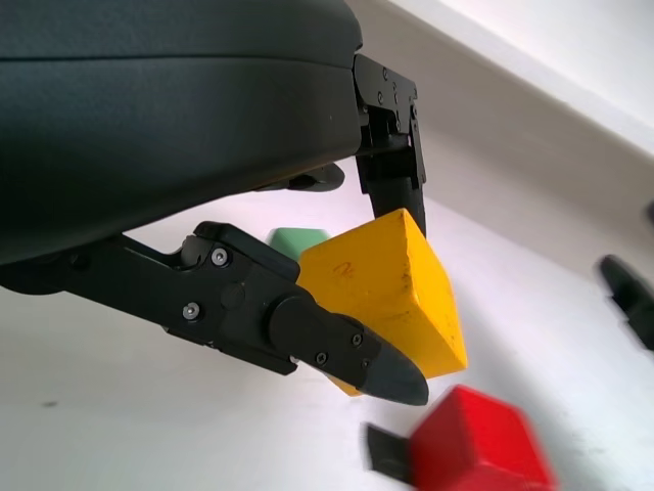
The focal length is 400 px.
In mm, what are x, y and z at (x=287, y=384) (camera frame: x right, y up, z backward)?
(-20, -74, -209)

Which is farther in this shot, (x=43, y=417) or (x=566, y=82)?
(x=566, y=82)

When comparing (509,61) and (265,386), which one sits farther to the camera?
(509,61)

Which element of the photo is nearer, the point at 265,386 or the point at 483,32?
the point at 265,386

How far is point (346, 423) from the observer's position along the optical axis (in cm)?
20.6

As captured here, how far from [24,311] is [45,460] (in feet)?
0.222

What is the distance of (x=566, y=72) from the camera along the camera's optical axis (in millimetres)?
481

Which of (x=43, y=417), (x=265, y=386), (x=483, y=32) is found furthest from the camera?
(x=483, y=32)

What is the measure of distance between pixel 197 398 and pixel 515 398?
22.7 cm

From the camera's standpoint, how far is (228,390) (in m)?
0.190

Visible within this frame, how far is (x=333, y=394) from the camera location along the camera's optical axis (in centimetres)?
21.8

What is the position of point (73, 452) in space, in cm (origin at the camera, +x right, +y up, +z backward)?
(-9.2, -7.6, -14.3)

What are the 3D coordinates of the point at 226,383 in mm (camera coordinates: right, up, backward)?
(-48, -68, -193)

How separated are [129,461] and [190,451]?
2.3 centimetres

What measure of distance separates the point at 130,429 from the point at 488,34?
512mm

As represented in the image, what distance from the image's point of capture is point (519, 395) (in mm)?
294

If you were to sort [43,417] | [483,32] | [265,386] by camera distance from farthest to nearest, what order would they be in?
[483,32] → [265,386] → [43,417]

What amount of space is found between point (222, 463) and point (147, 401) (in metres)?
0.041

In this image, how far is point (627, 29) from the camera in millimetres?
463

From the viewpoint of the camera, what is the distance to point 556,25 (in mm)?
462

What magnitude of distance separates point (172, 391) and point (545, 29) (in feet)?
1.755

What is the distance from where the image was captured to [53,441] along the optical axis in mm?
143

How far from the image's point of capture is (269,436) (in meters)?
0.182
